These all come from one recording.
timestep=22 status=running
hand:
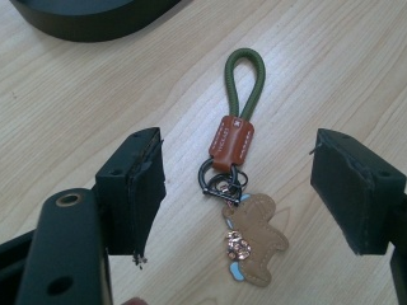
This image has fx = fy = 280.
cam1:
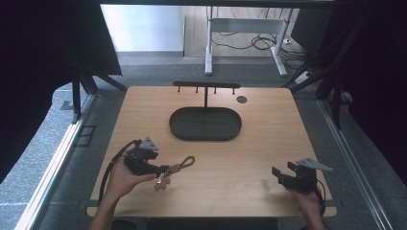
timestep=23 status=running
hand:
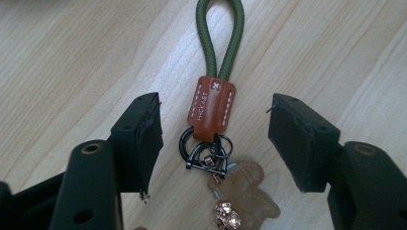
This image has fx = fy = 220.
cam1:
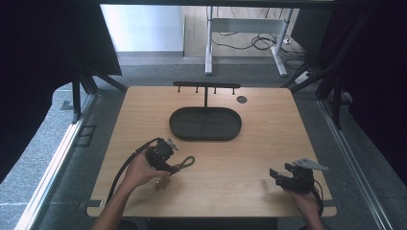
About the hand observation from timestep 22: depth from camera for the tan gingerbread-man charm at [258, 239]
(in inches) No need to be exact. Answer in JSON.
{"value_in": 7}
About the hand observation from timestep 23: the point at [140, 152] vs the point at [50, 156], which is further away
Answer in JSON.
{"value": "point at [50, 156]"}
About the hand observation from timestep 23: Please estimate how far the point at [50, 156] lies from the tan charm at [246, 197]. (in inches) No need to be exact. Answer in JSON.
{"value_in": 5}
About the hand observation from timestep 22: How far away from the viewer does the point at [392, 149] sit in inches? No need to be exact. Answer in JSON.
{"value_in": 8}
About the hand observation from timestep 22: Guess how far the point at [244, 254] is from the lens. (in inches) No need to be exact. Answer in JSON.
{"value_in": 7}
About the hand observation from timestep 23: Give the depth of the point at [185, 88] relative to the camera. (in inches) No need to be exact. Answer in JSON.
{"value_in": 6}
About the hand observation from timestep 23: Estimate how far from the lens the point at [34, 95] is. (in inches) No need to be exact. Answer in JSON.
{"value_in": 6}
